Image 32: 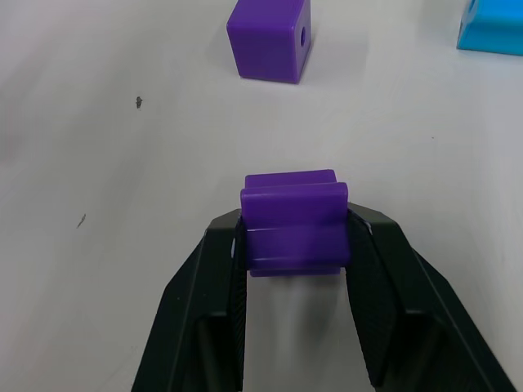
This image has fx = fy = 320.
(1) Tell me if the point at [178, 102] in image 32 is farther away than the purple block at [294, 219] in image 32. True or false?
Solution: true
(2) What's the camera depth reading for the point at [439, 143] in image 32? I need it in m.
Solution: 0.121 meters
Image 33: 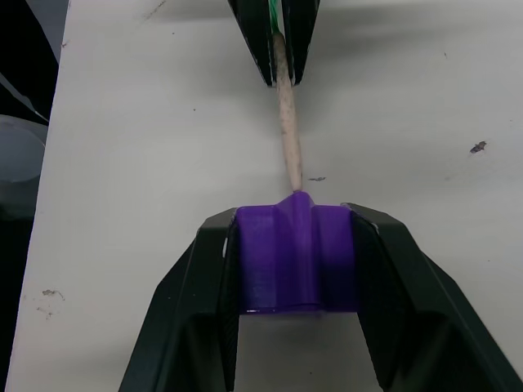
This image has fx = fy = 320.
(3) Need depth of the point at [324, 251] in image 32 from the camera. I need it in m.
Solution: 0.083 meters
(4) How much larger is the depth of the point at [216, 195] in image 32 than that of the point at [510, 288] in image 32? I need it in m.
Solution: 0.030 meters
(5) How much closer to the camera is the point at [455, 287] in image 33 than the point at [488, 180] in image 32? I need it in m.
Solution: 0.050 meters
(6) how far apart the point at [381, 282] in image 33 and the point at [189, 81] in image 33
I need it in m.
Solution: 0.112 meters
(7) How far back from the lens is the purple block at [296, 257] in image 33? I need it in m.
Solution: 0.078 meters
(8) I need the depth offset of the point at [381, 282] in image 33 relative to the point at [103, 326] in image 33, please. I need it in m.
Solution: -0.030 meters
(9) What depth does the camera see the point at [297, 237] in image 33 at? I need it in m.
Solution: 0.079 meters
